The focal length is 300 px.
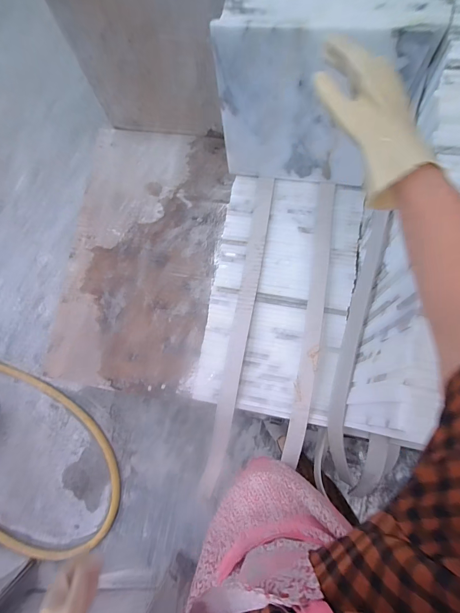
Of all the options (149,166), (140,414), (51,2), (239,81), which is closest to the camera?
(239,81)

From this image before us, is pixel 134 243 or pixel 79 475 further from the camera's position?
pixel 79 475

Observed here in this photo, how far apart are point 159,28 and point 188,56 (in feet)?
0.303

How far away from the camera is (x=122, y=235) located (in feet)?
3.537

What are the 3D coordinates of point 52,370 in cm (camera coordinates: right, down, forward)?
(-61.6, 22.1, 104.4)

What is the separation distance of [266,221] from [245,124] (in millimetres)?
201

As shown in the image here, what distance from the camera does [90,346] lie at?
3.375 ft

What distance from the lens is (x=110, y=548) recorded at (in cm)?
117.0

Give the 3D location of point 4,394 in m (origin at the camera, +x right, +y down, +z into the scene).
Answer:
(-0.962, 0.376, 1.287)

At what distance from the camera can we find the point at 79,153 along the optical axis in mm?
1357

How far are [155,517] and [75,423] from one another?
48.9 cm

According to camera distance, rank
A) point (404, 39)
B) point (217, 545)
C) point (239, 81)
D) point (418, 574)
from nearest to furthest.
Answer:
point (418, 574)
point (404, 39)
point (239, 81)
point (217, 545)

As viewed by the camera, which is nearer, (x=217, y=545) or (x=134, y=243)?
(x=217, y=545)

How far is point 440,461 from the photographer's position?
0.198 m

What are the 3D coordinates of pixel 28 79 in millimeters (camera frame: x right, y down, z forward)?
(-926, -1046, 1390)

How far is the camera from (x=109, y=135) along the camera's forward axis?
3.808 feet

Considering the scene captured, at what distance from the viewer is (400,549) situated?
0.181 meters

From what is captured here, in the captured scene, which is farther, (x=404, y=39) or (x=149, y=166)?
(x=149, y=166)

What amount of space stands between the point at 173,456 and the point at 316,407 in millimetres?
782

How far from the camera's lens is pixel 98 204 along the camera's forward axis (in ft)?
3.644

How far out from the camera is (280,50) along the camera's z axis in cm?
44.8

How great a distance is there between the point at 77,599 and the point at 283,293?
607 mm

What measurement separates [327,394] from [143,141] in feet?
3.564
